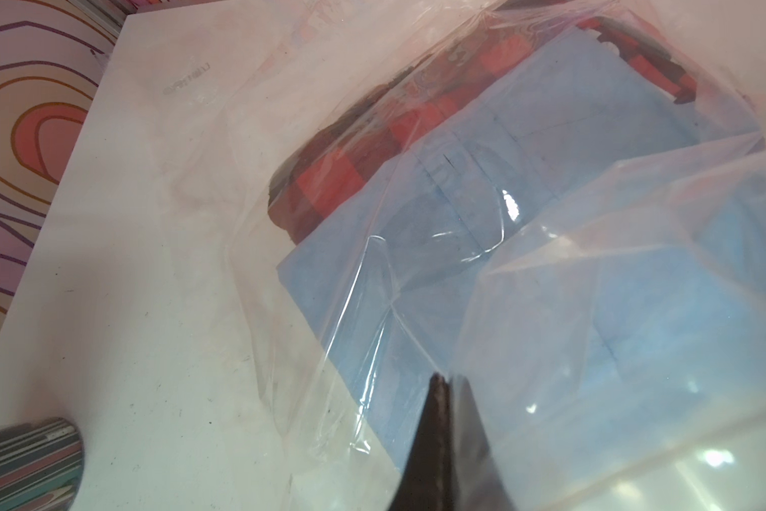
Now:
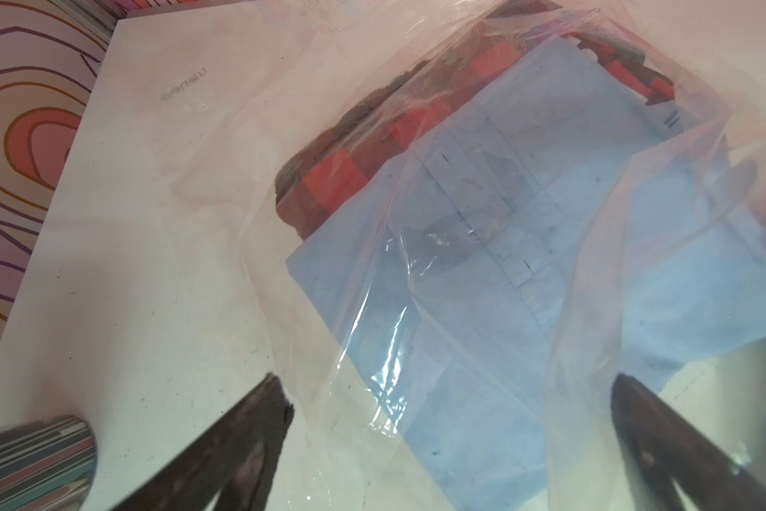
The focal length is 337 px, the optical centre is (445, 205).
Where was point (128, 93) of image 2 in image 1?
[132, 89]
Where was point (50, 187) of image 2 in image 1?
[55, 181]
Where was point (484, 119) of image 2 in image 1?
[492, 117]
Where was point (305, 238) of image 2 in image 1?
[298, 243]
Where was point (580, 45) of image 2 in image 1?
[601, 37]
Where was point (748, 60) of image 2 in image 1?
out of view
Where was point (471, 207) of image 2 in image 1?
[474, 215]
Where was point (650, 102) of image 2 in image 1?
[679, 101]
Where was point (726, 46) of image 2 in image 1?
[765, 40]
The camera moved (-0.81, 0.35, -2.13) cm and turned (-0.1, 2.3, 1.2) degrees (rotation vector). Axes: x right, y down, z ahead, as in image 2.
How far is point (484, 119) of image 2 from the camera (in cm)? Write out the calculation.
Match in image 1: (492, 117)
Lens distortion: small
Corrected for the turn = (492, 117) rotated by (0.1, -2.3, -1.2) degrees = (476, 116)
Shift in x = 476 - 484 = -8 px, too small to triangulate
Depth ≈ 25.4 cm
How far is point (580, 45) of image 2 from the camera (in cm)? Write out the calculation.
Match in image 1: (601, 37)
Lens distortion: small, but non-square pixels can throw off triangulation
Depth ≈ 27.6 cm
